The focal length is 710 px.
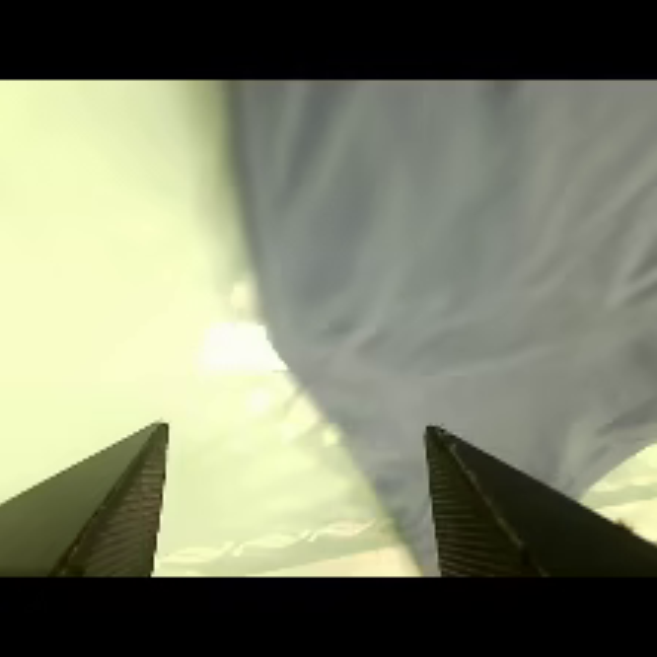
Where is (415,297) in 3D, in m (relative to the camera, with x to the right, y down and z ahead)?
(0.031, -0.011, 0.254)

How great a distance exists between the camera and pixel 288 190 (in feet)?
0.674

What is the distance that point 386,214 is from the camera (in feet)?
0.746

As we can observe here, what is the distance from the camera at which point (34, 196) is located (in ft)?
0.568

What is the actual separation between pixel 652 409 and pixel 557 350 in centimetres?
10.7

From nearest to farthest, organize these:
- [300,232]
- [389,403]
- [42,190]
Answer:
[42,190] → [300,232] → [389,403]

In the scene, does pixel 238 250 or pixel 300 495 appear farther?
pixel 300 495

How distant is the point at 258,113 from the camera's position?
190 millimetres

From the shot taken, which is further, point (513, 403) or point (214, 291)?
point (513, 403)

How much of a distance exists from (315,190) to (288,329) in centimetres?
4.7

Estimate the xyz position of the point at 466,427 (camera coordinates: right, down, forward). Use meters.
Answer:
(0.060, 0.043, 0.313)

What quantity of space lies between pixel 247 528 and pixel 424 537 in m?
0.107

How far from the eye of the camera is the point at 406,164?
0.221m

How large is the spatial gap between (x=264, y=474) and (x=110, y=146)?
0.461 ft

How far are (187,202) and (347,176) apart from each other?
49 mm

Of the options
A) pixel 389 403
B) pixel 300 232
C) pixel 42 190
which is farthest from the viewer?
pixel 389 403

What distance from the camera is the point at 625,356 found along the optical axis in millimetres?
342

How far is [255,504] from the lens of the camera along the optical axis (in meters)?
0.276

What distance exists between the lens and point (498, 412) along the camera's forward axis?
1.043 ft

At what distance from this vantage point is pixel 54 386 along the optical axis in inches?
7.97

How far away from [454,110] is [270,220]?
6.7cm

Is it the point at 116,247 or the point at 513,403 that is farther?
the point at 513,403

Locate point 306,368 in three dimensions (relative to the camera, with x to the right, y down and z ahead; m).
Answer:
(-0.008, 0.014, 0.245)
